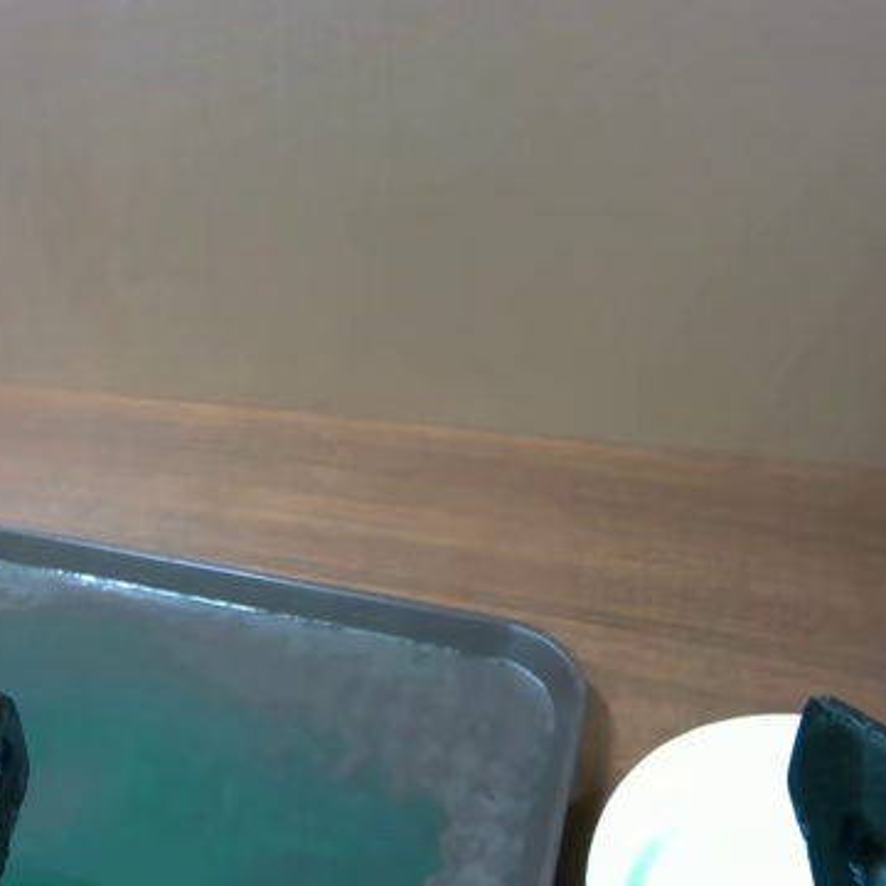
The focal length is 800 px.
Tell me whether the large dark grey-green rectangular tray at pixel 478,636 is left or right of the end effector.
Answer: right
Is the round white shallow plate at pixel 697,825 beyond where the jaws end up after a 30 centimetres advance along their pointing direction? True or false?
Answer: False.
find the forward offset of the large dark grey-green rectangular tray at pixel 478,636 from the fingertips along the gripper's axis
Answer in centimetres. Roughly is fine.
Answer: 25
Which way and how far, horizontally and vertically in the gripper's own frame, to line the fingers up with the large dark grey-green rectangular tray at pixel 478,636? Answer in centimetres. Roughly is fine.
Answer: 3 right and 18 down
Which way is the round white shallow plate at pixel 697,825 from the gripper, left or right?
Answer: right
